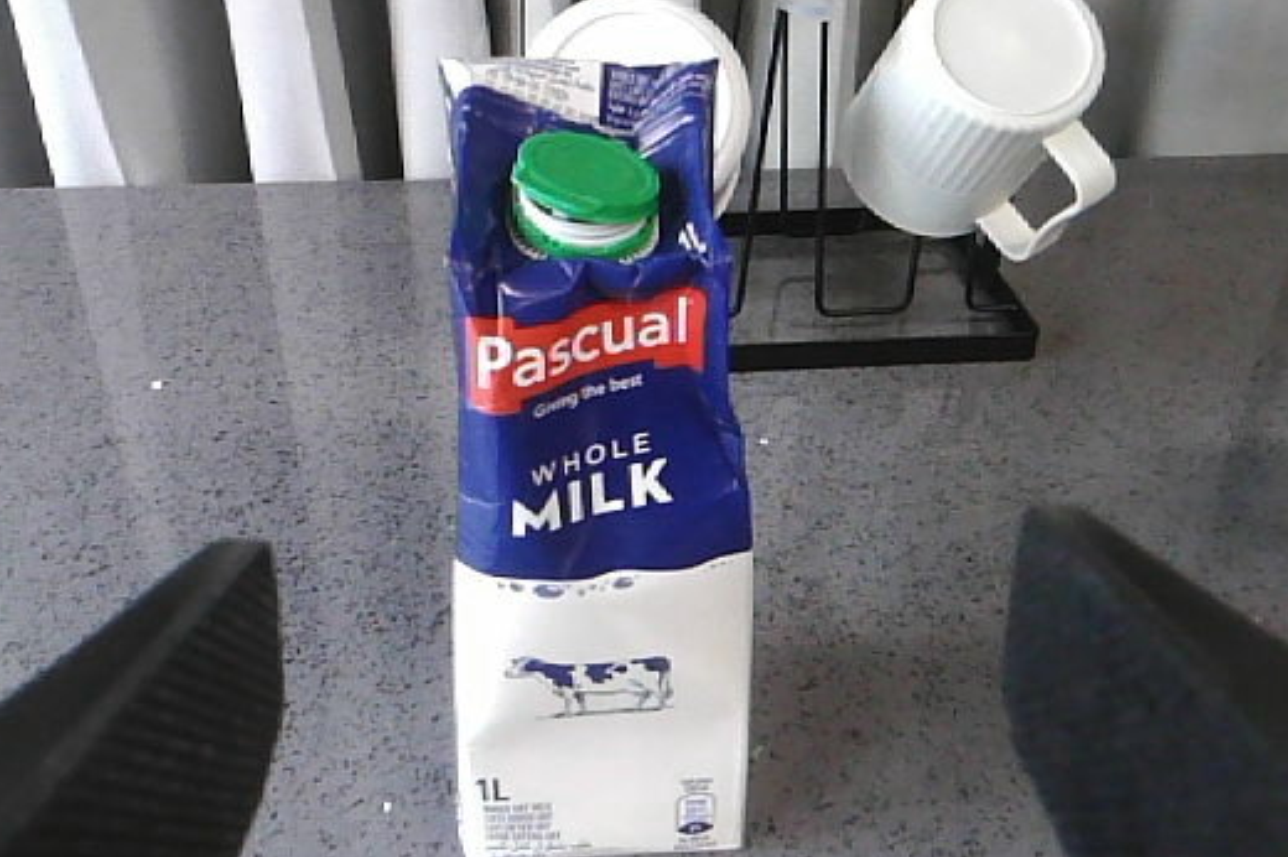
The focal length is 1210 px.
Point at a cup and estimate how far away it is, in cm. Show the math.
Position in the image: (984, 80)
Opposite edges: (887, 45), (1110, 188)
Size in the image = sqrt((1110 - 887)^2 + (188 - 45)^2) = 265 px
True size ≈ 9.9 cm
Distance from the camera = focal length * true size / size in the image = 1210 * 9.9 / 265 = 45.2 cm
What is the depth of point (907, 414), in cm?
49.7
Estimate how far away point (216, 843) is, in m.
0.09
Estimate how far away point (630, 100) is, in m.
0.27
